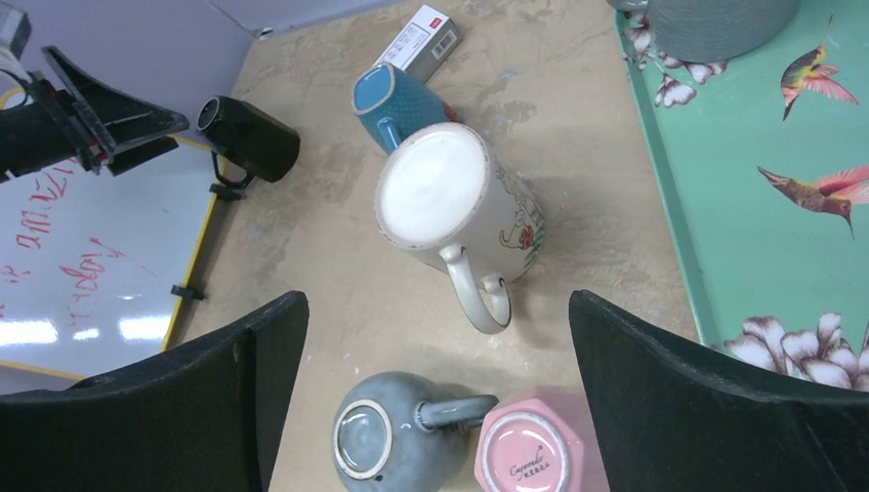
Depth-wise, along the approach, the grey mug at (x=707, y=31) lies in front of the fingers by 24.4 centimetres.
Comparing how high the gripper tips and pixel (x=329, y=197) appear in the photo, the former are lower.
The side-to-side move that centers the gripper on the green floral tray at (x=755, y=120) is 22.7 centimetres right.
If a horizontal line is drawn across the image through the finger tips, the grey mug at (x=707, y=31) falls above it.
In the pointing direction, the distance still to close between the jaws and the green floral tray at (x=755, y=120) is 19.1 centimetres.
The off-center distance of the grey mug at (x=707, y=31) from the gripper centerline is 19.4 centimetres right.
